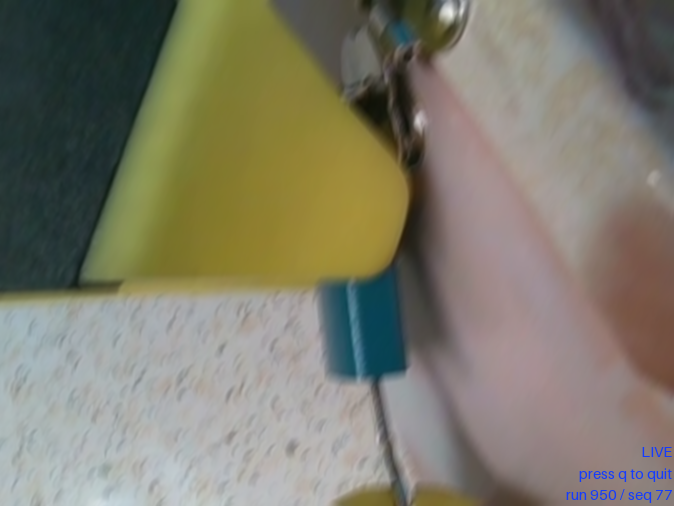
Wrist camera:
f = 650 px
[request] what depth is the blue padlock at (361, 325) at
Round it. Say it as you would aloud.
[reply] Three inches.
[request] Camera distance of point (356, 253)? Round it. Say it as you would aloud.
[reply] Three inches.
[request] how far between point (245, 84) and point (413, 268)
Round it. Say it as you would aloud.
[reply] Two inches.
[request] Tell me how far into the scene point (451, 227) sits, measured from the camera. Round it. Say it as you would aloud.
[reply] Four inches.
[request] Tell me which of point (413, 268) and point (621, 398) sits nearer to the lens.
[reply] Point (621, 398).
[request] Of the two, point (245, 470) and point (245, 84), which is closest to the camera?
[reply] Point (245, 84).
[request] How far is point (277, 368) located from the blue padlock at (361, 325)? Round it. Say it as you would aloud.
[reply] Six inches.
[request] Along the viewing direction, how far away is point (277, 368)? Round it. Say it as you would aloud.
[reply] Nine inches.
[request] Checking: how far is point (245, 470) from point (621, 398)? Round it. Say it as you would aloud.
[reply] Seven inches.
